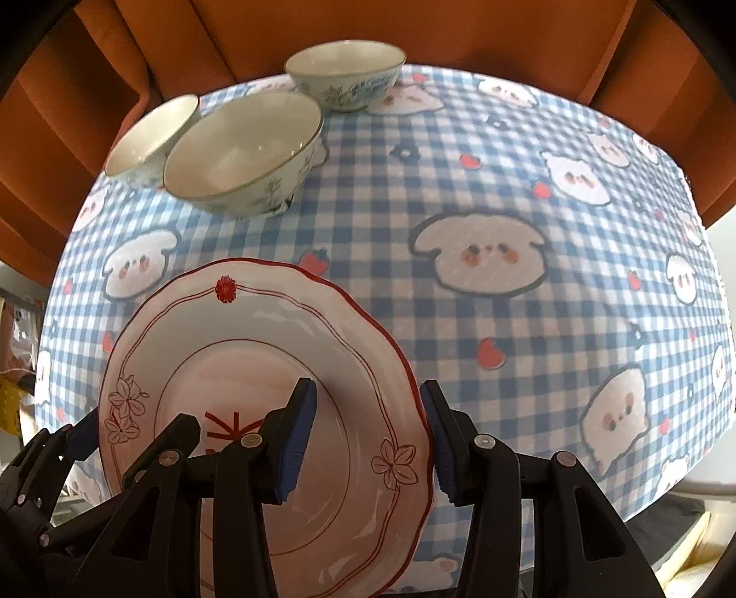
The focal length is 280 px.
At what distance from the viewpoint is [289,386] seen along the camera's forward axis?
0.124 m

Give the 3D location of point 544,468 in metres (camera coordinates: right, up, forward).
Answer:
(0.054, -0.046, 0.064)

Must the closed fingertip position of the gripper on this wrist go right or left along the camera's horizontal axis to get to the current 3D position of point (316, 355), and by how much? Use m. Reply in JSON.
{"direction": "left", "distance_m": 0.023}

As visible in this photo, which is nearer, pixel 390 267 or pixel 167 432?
pixel 167 432

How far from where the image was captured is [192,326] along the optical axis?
125 millimetres

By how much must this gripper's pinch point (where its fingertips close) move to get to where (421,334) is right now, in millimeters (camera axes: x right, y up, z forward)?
(35, 24, 56)

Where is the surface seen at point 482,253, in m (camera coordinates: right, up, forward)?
(0.089, 0.048, 0.202)

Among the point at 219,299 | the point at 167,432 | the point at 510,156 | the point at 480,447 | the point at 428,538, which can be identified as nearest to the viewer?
the point at 480,447

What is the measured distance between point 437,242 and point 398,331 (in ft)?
0.250

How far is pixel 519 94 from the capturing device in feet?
0.923

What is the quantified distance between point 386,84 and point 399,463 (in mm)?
301

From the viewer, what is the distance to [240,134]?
0.187 metres

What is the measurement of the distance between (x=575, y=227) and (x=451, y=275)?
0.153 m

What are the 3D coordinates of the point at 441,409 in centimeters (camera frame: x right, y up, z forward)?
(2.6, -3.2, 9.1)

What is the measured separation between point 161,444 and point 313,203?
20.2 cm

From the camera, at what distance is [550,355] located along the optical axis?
0.585 feet

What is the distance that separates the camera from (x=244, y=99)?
17.1 centimetres

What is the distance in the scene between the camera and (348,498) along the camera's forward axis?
99 mm

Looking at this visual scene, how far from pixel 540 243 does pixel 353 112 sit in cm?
23.7

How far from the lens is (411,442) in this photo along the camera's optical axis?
0.296 ft

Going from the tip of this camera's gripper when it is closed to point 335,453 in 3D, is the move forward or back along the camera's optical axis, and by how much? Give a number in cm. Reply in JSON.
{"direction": "back", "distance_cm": 1.8}

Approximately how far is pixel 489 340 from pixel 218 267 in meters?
0.173

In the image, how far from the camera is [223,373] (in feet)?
0.420

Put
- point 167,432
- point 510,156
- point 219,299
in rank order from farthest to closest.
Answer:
point 510,156, point 219,299, point 167,432

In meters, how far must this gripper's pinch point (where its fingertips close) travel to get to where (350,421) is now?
0.020

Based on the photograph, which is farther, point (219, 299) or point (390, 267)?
point (390, 267)
